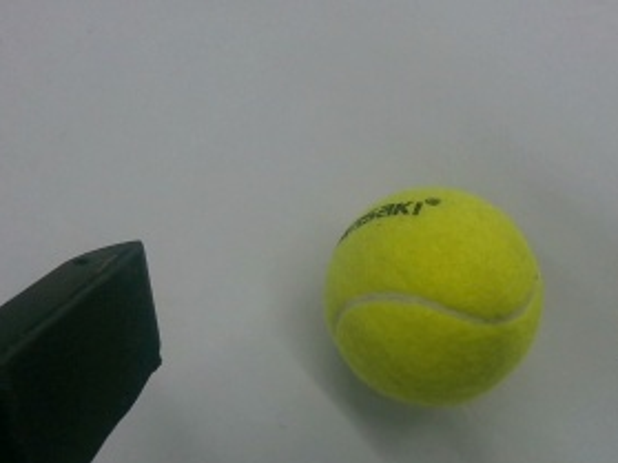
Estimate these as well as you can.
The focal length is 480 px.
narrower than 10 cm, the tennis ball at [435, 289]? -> Yes
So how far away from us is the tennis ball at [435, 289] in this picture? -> Roughly 12.2 cm
